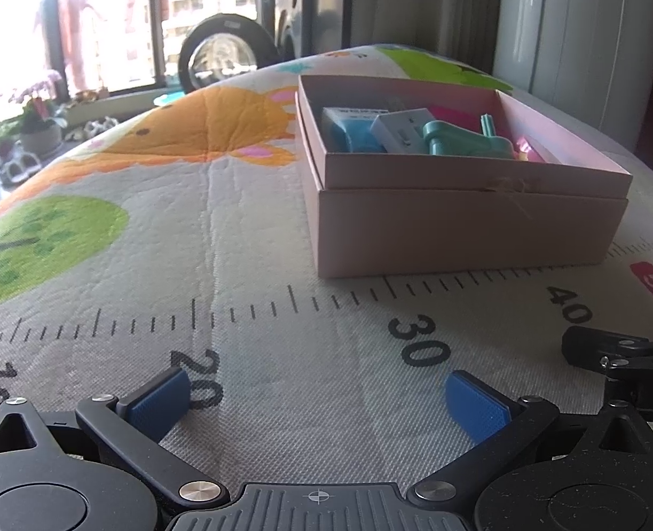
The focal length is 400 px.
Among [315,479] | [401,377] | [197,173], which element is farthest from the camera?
[197,173]

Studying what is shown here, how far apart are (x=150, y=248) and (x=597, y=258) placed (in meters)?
0.281

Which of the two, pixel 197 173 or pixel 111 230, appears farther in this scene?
pixel 197 173

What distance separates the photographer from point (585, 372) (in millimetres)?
157

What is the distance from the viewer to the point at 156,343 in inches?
6.53

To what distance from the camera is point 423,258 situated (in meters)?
0.203

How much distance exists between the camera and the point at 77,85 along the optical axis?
6.628ft

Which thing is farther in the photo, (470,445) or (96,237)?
(96,237)

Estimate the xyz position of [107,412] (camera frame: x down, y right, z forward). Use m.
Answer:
(0.035, -0.052, 0.081)

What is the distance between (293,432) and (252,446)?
16 mm

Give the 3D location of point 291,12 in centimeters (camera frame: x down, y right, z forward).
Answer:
(-79.1, -10.4, 107.4)

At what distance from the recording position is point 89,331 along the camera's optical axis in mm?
167

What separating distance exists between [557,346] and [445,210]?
0.088 meters

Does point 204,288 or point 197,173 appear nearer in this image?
point 204,288

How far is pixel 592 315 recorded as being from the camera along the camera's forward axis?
18.8 centimetres

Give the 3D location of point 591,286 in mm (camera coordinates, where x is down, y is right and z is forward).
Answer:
(12, 161, 206)

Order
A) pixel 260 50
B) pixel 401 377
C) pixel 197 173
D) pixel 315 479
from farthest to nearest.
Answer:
pixel 260 50, pixel 197 173, pixel 401 377, pixel 315 479

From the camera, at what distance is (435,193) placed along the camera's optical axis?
178 mm

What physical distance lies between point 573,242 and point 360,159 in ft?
0.463

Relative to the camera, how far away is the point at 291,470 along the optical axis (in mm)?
123

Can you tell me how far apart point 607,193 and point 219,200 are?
251mm

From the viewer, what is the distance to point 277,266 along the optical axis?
213mm

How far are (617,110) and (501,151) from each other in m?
0.563
